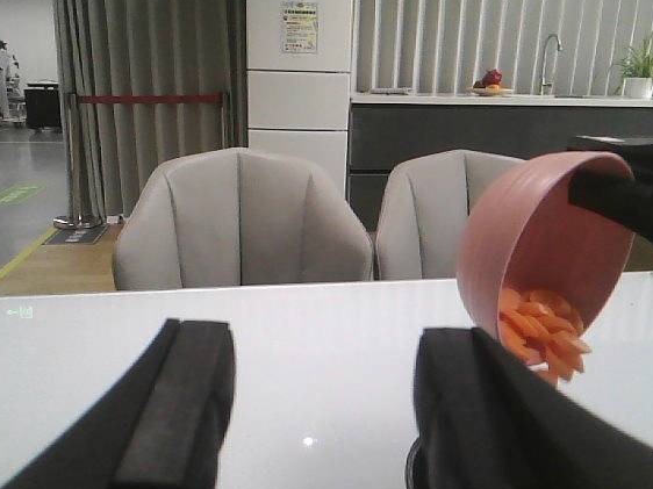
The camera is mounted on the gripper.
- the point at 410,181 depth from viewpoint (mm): 1223
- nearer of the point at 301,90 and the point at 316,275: point at 316,275
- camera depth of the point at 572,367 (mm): 323
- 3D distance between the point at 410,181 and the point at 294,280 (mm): 328
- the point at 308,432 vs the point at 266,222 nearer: point at 308,432
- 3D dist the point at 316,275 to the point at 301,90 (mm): 2272
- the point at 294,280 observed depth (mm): 1171
